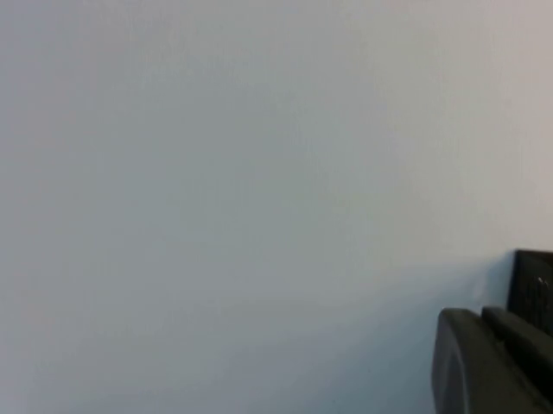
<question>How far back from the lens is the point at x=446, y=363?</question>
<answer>10.4 cm</answer>
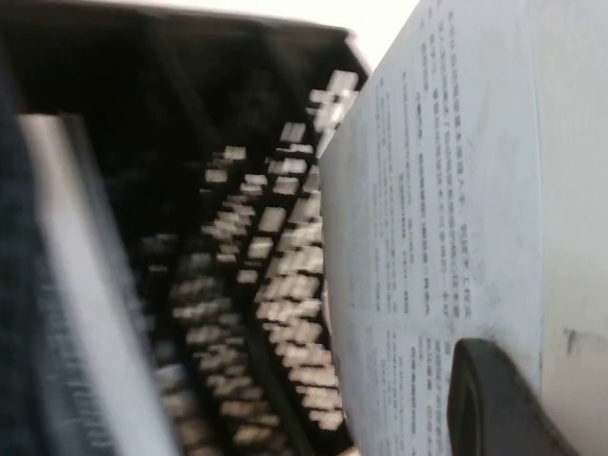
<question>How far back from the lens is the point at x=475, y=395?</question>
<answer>8.9 cm</answer>
